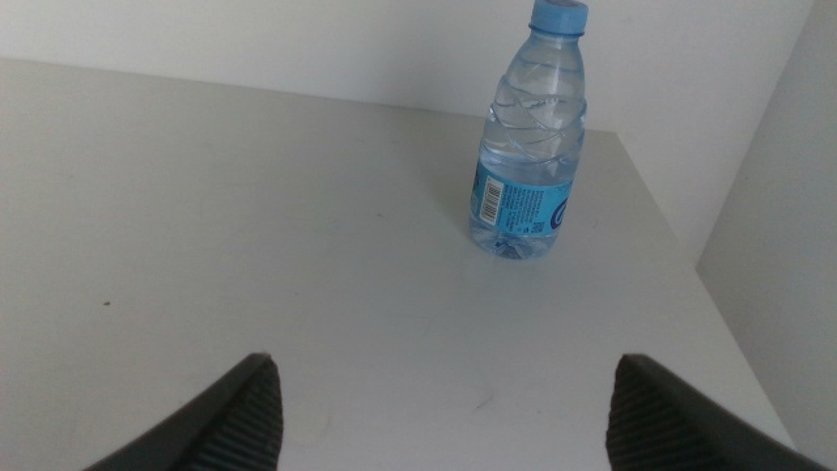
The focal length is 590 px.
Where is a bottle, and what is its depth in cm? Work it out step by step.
Pixel: (532, 132)
Endpoints: (486, 117), (582, 139)
Size in the image = √((582 - 486)² + (139 - 117)²) = 98 px
True size ≈ 6.2 cm
Depth = focal length · true size / size in the image = 590 · 6.2 / 98 = 37.3 cm
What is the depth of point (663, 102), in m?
0.60
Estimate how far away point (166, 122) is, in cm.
54.0
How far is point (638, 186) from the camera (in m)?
0.55
